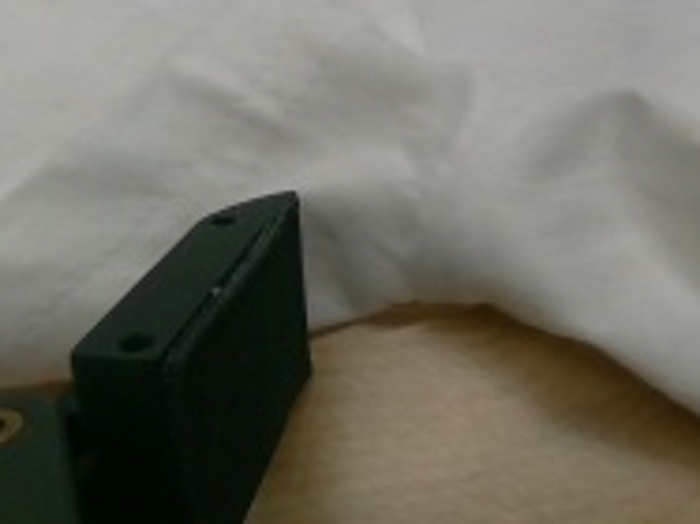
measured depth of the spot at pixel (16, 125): 11.2 cm
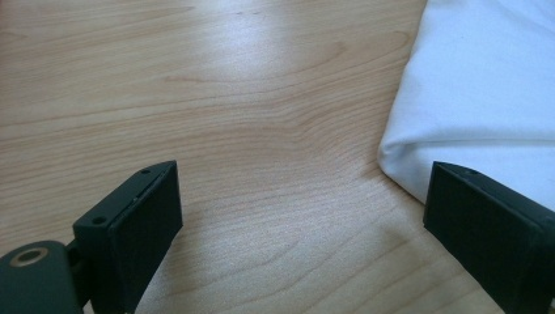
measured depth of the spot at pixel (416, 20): 17.6 cm
